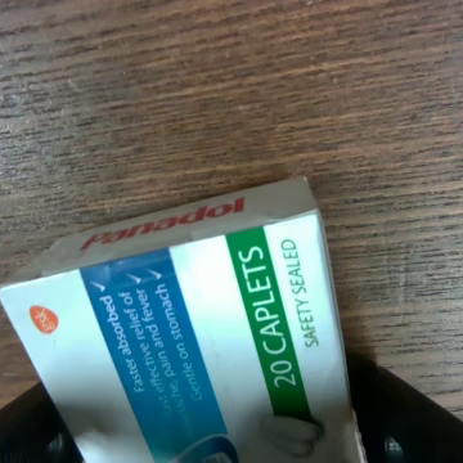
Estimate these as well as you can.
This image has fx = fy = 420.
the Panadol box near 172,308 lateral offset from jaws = left 0.9 cm
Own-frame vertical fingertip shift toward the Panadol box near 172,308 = up
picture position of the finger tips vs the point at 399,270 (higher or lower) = lower
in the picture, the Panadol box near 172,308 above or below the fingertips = above
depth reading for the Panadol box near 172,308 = 6.7 cm
